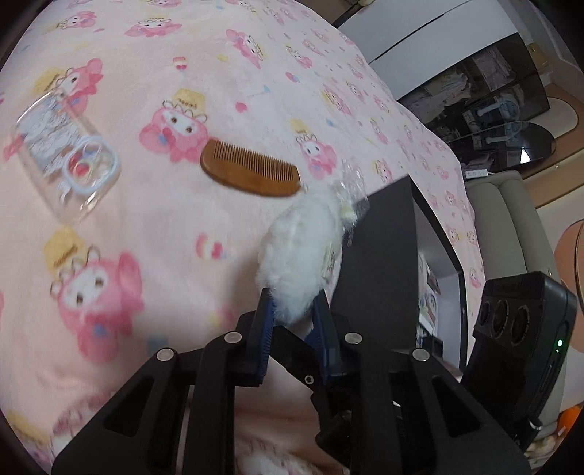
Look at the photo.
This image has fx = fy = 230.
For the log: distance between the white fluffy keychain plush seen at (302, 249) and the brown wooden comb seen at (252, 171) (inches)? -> approx. 5.9in
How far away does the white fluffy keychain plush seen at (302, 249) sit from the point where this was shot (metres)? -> approx. 0.107m
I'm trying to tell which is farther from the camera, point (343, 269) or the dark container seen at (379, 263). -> point (343, 269)
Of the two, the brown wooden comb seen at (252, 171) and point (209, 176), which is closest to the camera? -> point (209, 176)
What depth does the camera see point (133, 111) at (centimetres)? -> approx. 15.1cm
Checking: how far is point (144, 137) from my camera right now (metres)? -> approx. 0.157m
